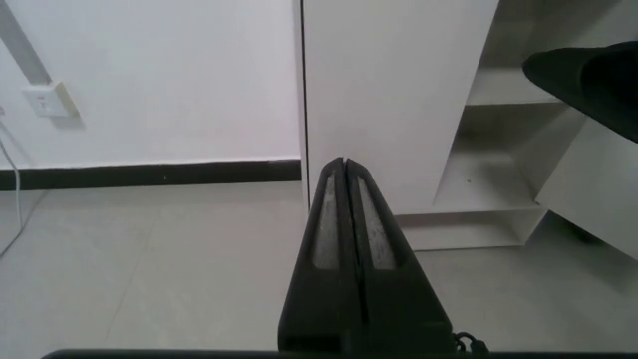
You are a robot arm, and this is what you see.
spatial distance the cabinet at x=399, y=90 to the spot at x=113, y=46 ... 0.538 m
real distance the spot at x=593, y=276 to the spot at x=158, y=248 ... 0.888 m
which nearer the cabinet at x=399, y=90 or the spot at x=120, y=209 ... the cabinet at x=399, y=90
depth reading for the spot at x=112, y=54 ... 0.604 m
